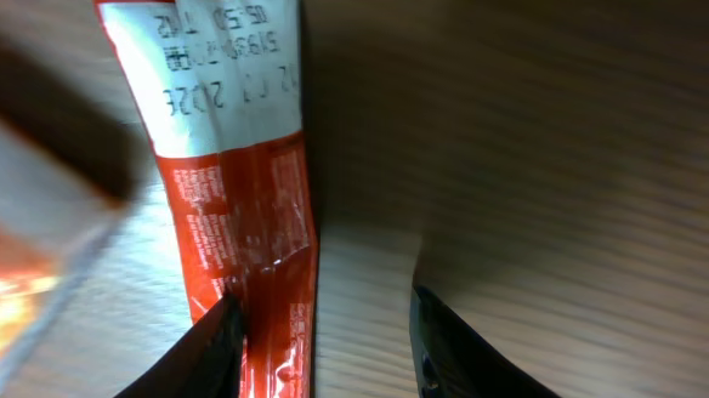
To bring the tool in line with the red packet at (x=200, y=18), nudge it left.
